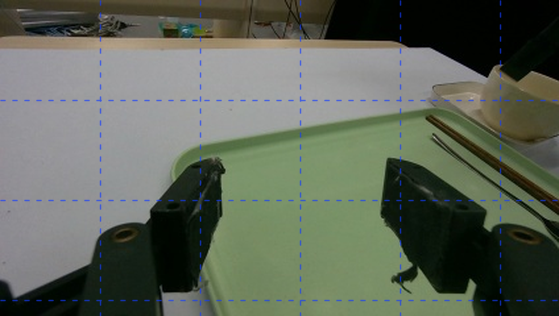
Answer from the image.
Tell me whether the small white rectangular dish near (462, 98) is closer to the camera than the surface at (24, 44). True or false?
False.
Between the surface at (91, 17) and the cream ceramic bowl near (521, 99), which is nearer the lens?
The cream ceramic bowl near (521, 99).
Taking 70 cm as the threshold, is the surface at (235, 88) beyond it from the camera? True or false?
False.
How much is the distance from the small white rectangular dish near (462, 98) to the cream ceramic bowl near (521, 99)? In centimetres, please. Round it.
~12 cm.
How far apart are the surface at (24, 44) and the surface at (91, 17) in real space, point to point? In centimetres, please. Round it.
~188 cm.
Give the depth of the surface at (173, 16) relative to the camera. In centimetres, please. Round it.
~154 cm.
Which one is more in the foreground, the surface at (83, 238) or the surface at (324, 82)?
The surface at (83, 238).
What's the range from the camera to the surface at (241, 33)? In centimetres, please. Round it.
~174 cm.
